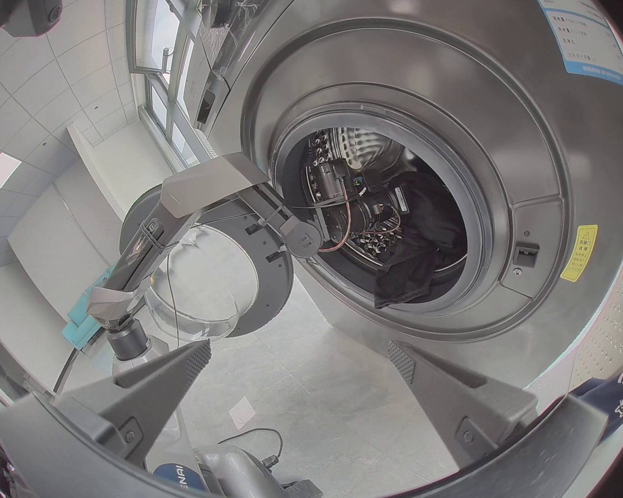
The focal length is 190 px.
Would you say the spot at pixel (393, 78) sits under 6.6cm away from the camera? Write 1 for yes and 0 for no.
0
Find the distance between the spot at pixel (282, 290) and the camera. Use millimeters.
449mm
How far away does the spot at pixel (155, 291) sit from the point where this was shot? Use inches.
14.4in
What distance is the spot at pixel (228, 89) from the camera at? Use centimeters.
19.8cm
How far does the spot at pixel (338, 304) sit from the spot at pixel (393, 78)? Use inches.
17.8in
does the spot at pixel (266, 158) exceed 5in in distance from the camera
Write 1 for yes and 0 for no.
1
